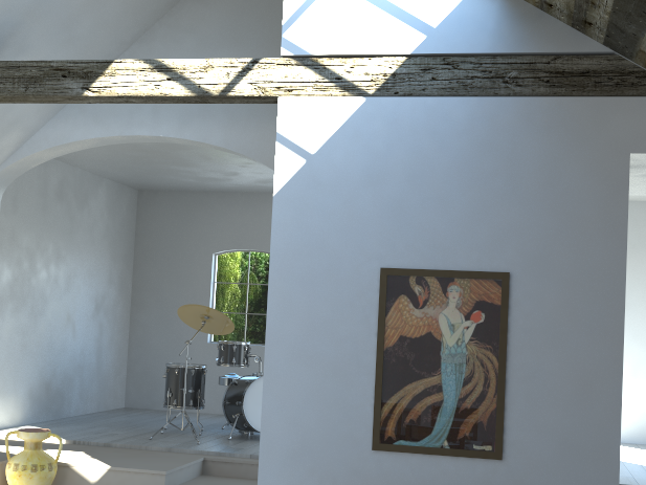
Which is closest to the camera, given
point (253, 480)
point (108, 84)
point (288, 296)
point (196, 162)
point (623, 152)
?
point (623, 152)

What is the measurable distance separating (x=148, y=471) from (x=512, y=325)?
3787 millimetres

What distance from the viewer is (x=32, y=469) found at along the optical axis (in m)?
7.42

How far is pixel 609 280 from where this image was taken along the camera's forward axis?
5.08 m

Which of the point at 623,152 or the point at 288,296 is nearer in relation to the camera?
the point at 623,152

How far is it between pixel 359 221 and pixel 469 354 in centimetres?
100

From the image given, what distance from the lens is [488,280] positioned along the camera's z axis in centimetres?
522

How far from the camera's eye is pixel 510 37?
534cm

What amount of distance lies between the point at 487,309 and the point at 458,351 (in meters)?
0.29

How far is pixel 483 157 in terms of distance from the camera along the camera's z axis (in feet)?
17.4

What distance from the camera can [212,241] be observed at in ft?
40.7

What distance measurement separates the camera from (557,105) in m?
5.24

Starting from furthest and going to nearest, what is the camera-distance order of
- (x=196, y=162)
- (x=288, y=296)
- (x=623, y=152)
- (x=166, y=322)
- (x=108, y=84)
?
(x=166, y=322), (x=196, y=162), (x=108, y=84), (x=288, y=296), (x=623, y=152)

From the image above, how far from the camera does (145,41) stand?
723cm

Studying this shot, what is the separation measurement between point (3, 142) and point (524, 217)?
411cm

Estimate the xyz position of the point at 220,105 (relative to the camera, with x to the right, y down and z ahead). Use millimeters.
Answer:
(-770, -1030, 7048)

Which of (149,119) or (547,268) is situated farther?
(149,119)

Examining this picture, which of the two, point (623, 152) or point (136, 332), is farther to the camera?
point (136, 332)

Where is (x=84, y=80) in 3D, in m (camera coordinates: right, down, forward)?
(-1.50, -1.02, 5.92)

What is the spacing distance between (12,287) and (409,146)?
19.0 ft

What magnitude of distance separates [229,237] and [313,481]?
728 cm

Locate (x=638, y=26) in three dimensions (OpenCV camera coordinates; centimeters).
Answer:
(158, -108, 466)

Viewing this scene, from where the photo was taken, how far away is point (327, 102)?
18.2 feet
